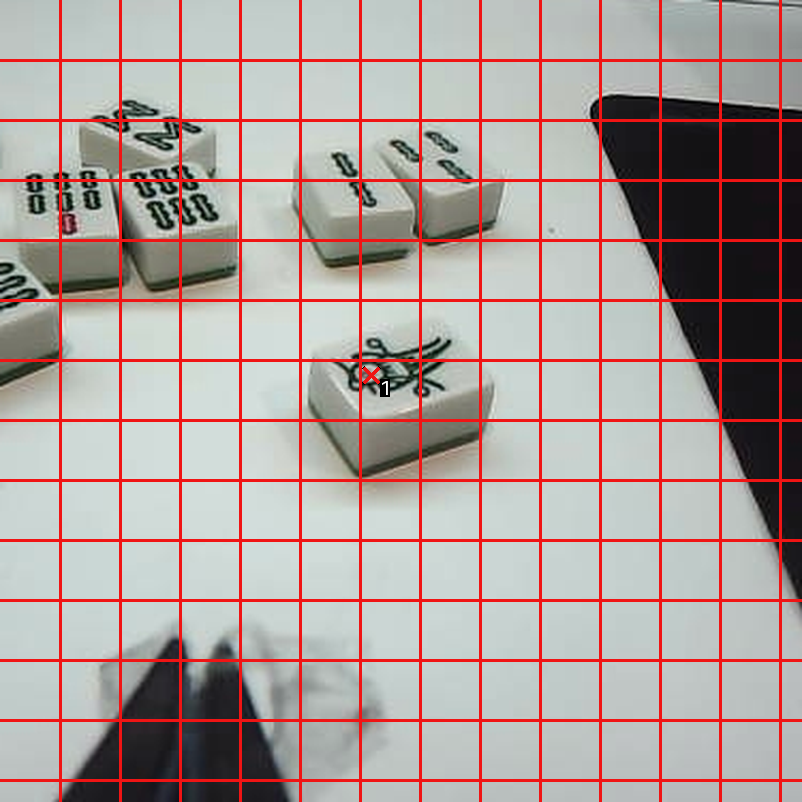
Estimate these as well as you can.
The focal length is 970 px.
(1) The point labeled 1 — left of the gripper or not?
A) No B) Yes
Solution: A
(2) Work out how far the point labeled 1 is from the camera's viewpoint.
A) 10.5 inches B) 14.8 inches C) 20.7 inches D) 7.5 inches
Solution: A
